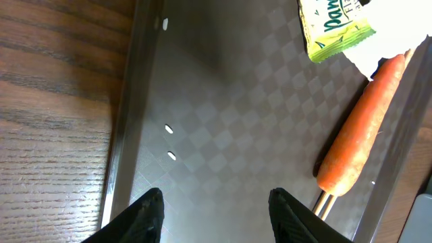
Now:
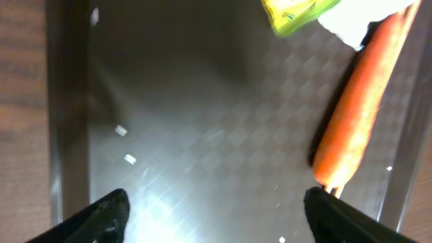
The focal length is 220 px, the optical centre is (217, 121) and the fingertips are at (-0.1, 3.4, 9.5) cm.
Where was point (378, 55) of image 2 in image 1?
[384, 87]
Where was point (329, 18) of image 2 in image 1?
[351, 51]
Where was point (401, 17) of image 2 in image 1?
[404, 58]
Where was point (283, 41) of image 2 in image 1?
[311, 65]
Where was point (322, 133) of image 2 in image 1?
[329, 147]
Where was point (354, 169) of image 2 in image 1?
[354, 182]
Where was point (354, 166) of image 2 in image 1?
[354, 179]
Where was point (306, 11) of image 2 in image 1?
[335, 43]
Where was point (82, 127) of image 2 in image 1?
[137, 121]
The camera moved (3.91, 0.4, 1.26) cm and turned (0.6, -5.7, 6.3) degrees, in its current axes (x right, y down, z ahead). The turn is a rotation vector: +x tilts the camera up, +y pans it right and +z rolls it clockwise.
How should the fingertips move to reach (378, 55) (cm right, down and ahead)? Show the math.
Match in image 1: (384, 87)
Lens distortion: small
With the camera's turn undone = (384, 87) rotated by (-0.6, 5.7, -6.3) degrees = (416, 66)
Disparity in x = 416 - 378 = 38 px
Pixels from centre = 416 - 217 = 199 px
Depth = (focal length * move right - pixels from centre * move ahead) / disparity = (220 * 3.91 - 199 * 1.26) / 38 = (860.2 - 250.74) / 38 = 609.46 / 38 = 16.0 cm
Right of the camera = (x - centre x) * depth / focal length = (378 - 217) * 16.0 / 220 = 11.7 cm
Down from the camera = (y - centre y) * depth / focal length = (55 - 121) * 16.0 / 220 = -4.8 cm
From the fingertips = (right, down, depth) - fingertips = (11.7, -4.8, 16.0) - (-0.1, 3.4, 9.5) = (11.8, -8.2, 6.5) cm
Between the fingers? no
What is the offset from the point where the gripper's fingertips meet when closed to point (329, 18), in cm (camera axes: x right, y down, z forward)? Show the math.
Match in image 1: (351, 51)
Lens distortion: small
With the camera's turn undone = (351, 51) rotated by (-0.6, 5.7, -6.3) degrees = (373, 32)
Disparity in x = 373 - 329 = 44 px
Pixels from centre = 373 - 217 = 156 px
Depth = (focal length * move right - pixels from centre * move ahead) / disparity = (220 * 3.91 - 156 * 1.26) / 44 = (860.2 - 196.56) / 44 = 663.64 / 44 = 15.1 cm
Right of the camera = (x - centre x) * depth / focal length = (329 - 217) * 15.1 / 220 = 7.7 cm
Down from the camera = (y - centre y) * depth / focal length = (18 - 121) * 15.1 / 220 = -7.1 cm
From the fingertips = (right, down, depth) - fingertips = (7.7, -7.1, 15.1) - (-0.1, 3.4, 9.5) = (7.8, -10.5, 5.6) cm
Between the fingers? no
